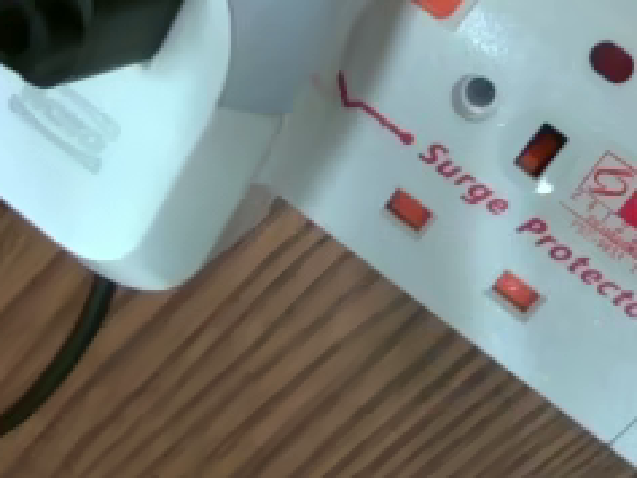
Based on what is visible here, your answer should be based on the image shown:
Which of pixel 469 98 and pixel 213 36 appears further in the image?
pixel 469 98

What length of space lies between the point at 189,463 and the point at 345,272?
0.228 feet

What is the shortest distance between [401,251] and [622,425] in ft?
0.15

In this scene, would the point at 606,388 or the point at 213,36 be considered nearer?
the point at 213,36

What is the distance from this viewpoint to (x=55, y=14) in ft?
0.30

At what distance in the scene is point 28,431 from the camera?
234 mm

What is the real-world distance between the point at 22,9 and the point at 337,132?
6.1 cm

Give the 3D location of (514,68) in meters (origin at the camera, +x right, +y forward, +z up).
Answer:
(0.030, 0.128, 0.026)

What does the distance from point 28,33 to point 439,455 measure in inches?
5.26

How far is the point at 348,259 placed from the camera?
18.2 centimetres

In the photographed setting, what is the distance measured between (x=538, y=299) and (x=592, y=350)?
1.2 cm

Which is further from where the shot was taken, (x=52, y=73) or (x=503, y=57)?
(x=503, y=57)

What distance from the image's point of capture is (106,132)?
0.12m

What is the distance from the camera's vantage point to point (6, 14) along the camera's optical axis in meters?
0.09

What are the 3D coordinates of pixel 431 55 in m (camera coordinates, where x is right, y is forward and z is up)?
(0.018, 0.132, 0.028)

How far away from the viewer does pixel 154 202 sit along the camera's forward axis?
0.12 m

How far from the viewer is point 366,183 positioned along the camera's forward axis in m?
0.14

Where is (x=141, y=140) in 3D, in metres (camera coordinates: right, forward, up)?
(-0.022, 0.115, 0.013)

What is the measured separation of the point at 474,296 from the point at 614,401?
29 millimetres

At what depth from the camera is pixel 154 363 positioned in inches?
8.30

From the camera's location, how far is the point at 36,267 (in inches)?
8.39
